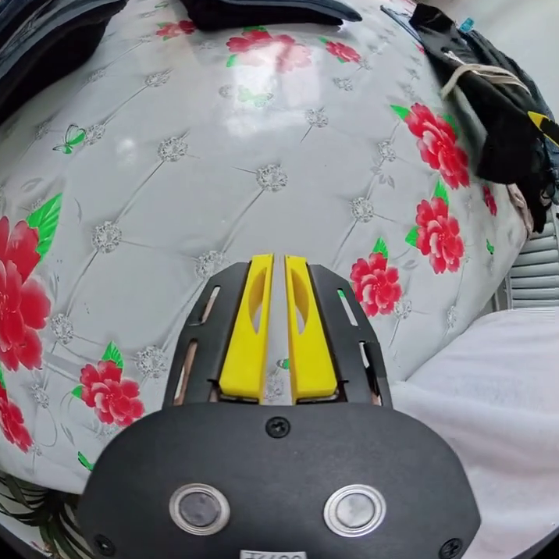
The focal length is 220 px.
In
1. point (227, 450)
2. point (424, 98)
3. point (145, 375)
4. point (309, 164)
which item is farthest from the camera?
point (424, 98)

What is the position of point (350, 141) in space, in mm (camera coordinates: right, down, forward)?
(108, -208, 282)

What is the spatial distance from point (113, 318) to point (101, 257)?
7.1cm

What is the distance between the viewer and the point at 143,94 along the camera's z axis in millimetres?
209

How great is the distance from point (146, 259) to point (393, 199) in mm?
349

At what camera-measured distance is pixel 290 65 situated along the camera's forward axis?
0.27 m

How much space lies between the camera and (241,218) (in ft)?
0.80

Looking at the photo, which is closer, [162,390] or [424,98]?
[162,390]

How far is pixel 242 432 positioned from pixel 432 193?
0.44 m

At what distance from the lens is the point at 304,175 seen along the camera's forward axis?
0.865ft

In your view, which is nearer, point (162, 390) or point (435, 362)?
point (162, 390)

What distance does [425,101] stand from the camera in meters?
0.34

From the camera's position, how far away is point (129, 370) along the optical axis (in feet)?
0.69

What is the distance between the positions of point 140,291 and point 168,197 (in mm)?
111

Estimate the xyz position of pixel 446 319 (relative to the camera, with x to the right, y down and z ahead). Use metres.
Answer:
(0.292, 0.078, 0.320)

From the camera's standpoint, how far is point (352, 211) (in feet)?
0.92

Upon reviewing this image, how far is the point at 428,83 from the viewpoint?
367 mm

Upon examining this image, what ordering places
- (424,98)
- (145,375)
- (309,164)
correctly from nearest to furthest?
1. (145,375)
2. (309,164)
3. (424,98)

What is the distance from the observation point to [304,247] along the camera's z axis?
0.859ft

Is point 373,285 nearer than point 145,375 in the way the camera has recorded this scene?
No

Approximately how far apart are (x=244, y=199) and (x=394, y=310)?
254 millimetres

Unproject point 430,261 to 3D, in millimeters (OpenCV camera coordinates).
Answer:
(251, -25, 313)

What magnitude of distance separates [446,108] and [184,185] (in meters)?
0.68
